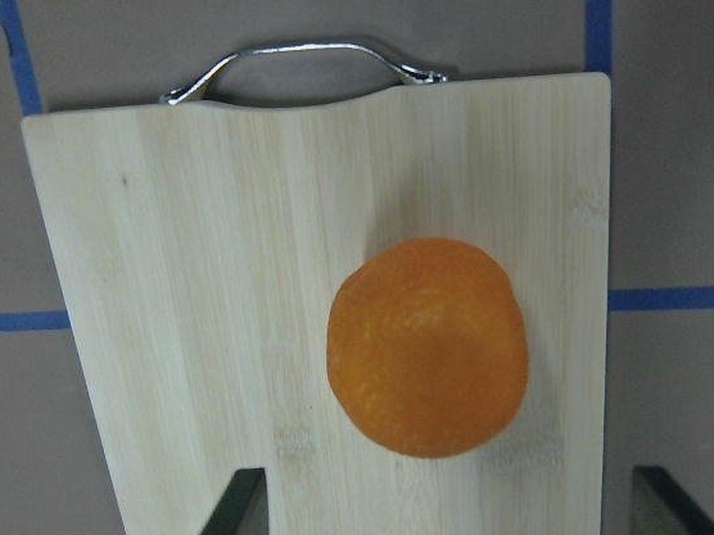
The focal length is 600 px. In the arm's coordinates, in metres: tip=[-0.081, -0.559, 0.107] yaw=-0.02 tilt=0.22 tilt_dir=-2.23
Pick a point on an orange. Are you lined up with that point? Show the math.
Orange: at (429, 348)
Where the gripper would land: (449, 427)
Gap right in the picture ≈ -0.007 m
Gap up in the picture ≈ 0.026 m
Picture right, in the arm's axes = (cos(yaw), sin(yaw)) = (cos(-0.02), sin(-0.02)) = (1.000, -0.020)
Picture up, in the arm's axes = (-sin(yaw), cos(yaw)) = (0.020, 1.000)
Move = gap right · picture right + gap up · picture up = -0.007 · (1.000, -0.020) + 0.026 · (0.020, 1.000) = (-0.006, 0.026) m
Goal = tip + move = (-0.081, -0.559) + (-0.006, 0.026) = (-0.087, -0.533) m
Length of the move = √((-0.006)² + 0.026²) = 0.027 m
Lined up (within 0.02 m)? 0.027 ≥ 0.02, so no
